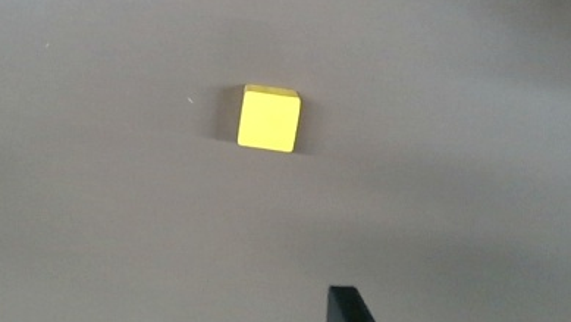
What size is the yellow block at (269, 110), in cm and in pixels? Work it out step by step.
Actual size ≈ 5.4 cm
Endpoints: (265, 147), (273, 88)
Size in the image = √((273 − 265)² + (147 − 88)²) = 60 px
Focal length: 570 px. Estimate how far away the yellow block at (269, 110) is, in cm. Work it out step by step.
Distance from the camera = focal length × actual size ÷ size in the image = 570 × 5.4 ÷ 60 = 51.3 cm
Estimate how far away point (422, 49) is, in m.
0.525
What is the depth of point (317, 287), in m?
0.569
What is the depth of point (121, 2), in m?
0.541
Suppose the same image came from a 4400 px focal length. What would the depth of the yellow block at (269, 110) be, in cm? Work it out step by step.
Distance from the camera = focal length × actual size ÷ size in the image = 4400 × 5.4 ÷ 60 = 396.0 cm
